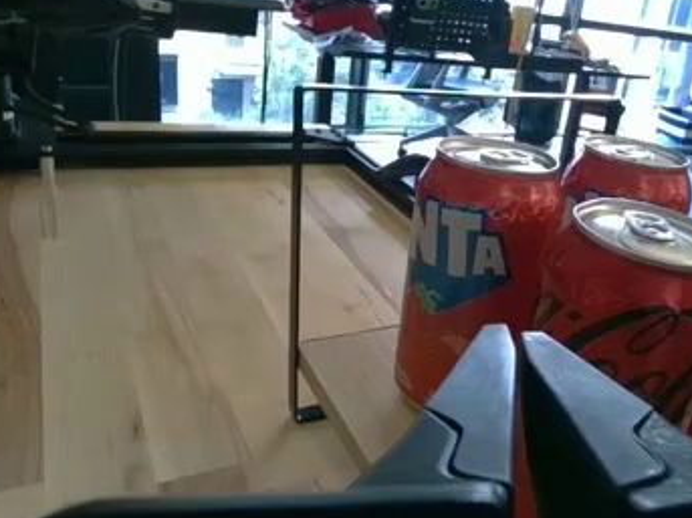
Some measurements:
How much distance separates the camera from the surface at (620, 331)?
(A) 1.547 m (B) 0.377 m (C) 0.186 m (D) 0.764 m
=> C
How much distance separates the camera from the surface at (228, 490)?
(A) 0.629 m (B) 0.328 m
=> B
How much distance separates the camera from the surface at (222, 265)?
(A) 0.264 m (B) 0.542 m
=> B
